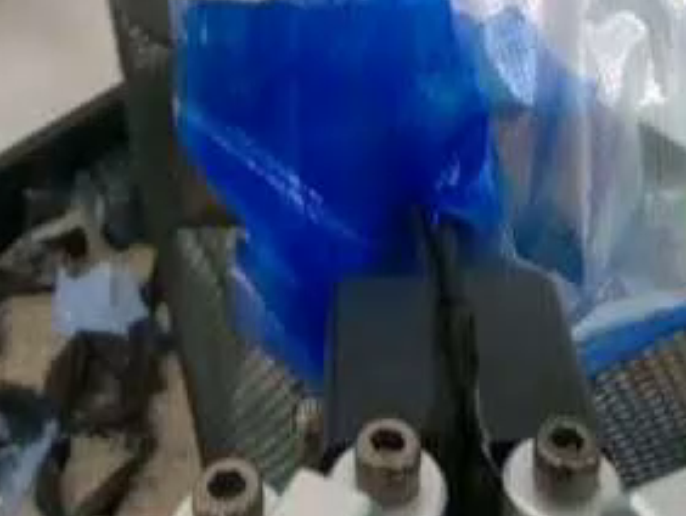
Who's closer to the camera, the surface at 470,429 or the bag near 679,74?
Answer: The surface at 470,429
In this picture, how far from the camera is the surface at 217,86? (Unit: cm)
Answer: 12.9cm
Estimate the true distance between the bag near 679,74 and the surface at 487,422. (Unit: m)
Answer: 0.067m
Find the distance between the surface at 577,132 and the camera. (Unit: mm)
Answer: 130mm
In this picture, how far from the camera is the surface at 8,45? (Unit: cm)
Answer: 47.6cm
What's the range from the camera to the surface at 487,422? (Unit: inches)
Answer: 3.5in
